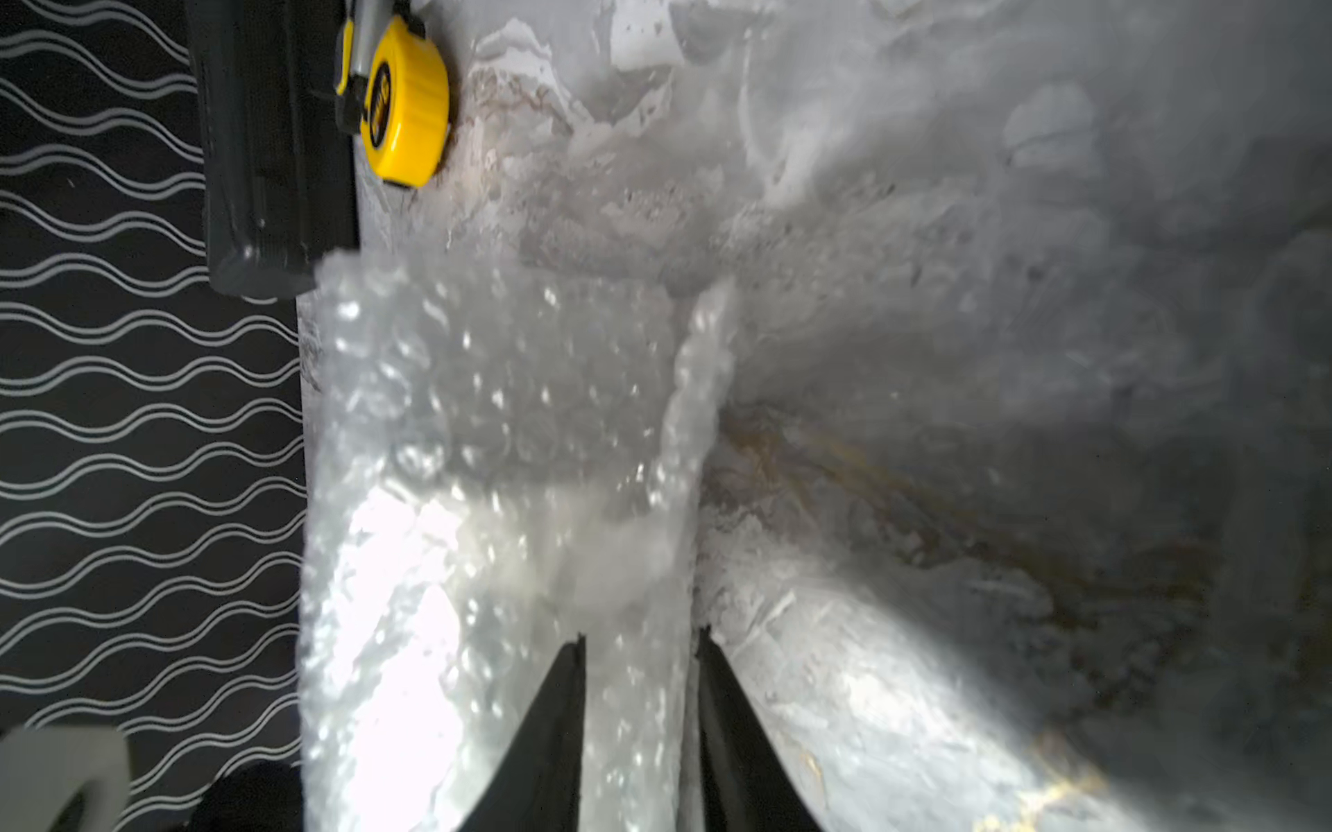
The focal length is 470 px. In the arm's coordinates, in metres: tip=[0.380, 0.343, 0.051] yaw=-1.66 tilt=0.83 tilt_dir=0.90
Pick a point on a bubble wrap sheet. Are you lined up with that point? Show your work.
Bubble wrap sheet: at (427, 547)
Spot straight below the gripper: (753, 607)
Gap right in the picture ≈ -0.024 m
Gap up in the picture ≈ 0.027 m
Picture right, in the arm's axes = (cos(yaw), sin(yaw)) = (cos(-1.66), sin(-1.66)) = (-0.089, -0.996)
Picture up, in the arm's axes = (-sin(yaw), cos(yaw)) = (0.996, -0.089)
Move = gap right × picture right + gap up × picture up = -0.024 × (-0.089, -0.996) + 0.027 × (0.996, -0.089) = (0.029, 0.022) m
New position = tip + move = (0.380, 0.343) + (0.029, 0.022) = (0.409, 0.365) m
Distance to move = √(0.029² + 0.022²) = 0.036 m
Lined up (within 0.02 m)? 0.036 ≥ 0.02, so no
